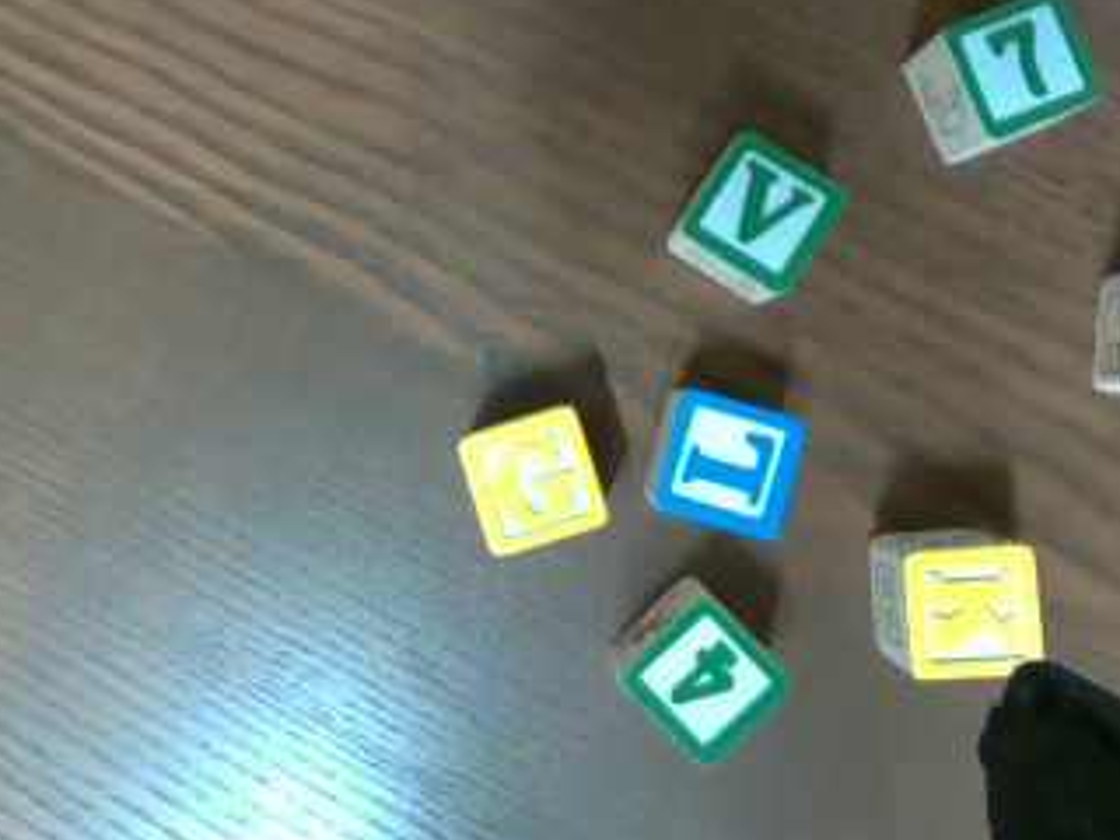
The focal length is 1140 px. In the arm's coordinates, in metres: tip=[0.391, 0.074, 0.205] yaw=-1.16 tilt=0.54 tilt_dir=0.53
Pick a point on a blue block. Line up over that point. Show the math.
Blue block: at (726, 456)
Where the gripper would land: (475, 527)
Error right in the image ≈ 0.060 m
Error up in the image ≈ 0.018 m
Image right, in the arm's axes = (cos(yaw), sin(yaw)) = (cos(-1.16), sin(-1.16)) = (0.399, -0.917)
Image up, in the arm's axes = (-sin(yaw), cos(yaw)) = (0.917, 0.399)
Move = error right * image right + error up * image up = 0.060 * (0.399, -0.917) + 0.018 * (0.917, 0.399) = (0.040, -0.048) m
Goal = tip + move = (0.391, 0.074) + (0.040, -0.048) = (0.431, 0.026) m
Distance to move = sqrt(0.040^2 + (-0.048)^2) = 0.062 m
Already lined up (within 0.02 m)? 0.062 >= 0.02, so no
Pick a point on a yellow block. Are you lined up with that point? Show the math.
Yellow block: at (526, 456)
Where the gripper would land: (475, 527)
Error right in the image ≈ 0.013 m
Error up in the image ≈ 0.017 m
Image right, in the arm's axes = (cos(yaw), sin(yaw)) = (cos(-1.16), sin(-1.16)) = (0.399, -0.917)
Image up, in the arm's axes = (-sin(yaw), cos(yaw)) = (0.917, 0.399)
Move = error right * image right + error up * image up = 0.013 * (0.399, -0.917) + 0.017 * (0.917, 0.399) = (0.021, -0.005) m
Goal = tip + move = (0.391, 0.074) + (0.021, -0.005) = (0.412, 0.069) m
Distance to move = sqrt(0.021^2 + (-0.005)^2) = 0.022 m
Lined up (within 0.02 m)? 0.022 >= 0.02, so no
